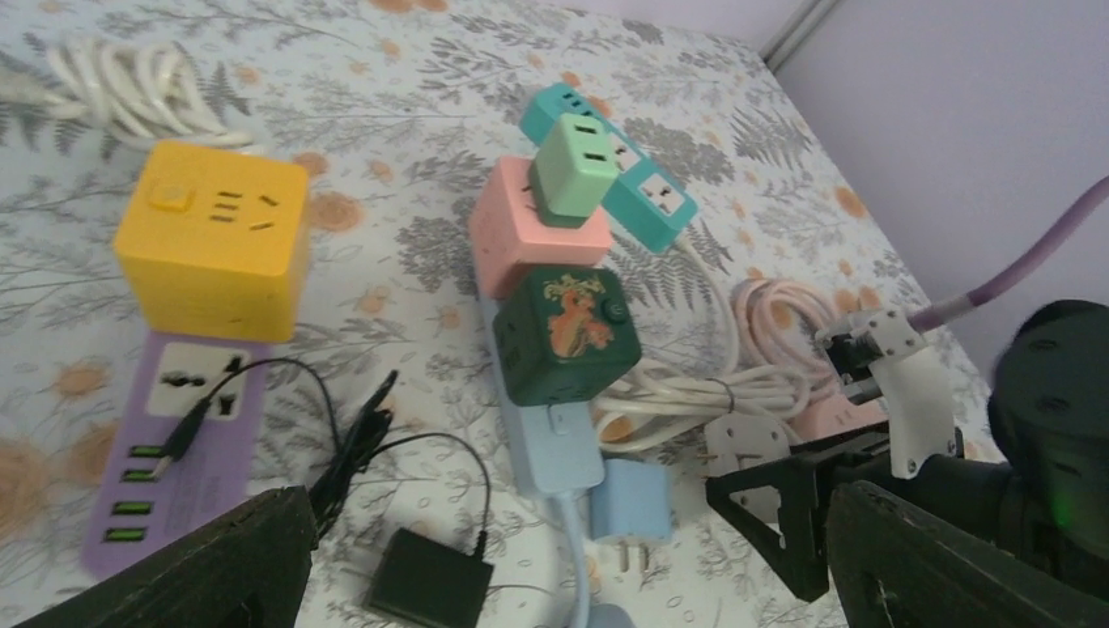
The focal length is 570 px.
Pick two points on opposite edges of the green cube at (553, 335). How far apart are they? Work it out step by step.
Actual size ≈ 7.4 cm
Endpoints: (497, 352), (629, 314)
Size in the image = √((629 − 497)² + (352 − 314)²) = 137 px
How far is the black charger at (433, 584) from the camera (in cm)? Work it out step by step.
Actual size ≈ 4.9 cm
Endpoints: (377, 570), (484, 597)
Size in the image = √((484 − 377)² + (597 − 570)²) = 110 px
Depth = focal length × actual size ÷ size in the image = 570 × 4.9 ÷ 110 = 25.4 cm
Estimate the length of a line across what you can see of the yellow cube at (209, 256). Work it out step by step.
Actual size ≈ 8.0 cm
Endpoints: (195, 333), (230, 152)
Size in the image = √((230 − 195)² + (333 − 152)²) = 184 px
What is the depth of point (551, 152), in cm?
28.6
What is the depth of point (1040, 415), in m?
0.167
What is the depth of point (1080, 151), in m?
0.544
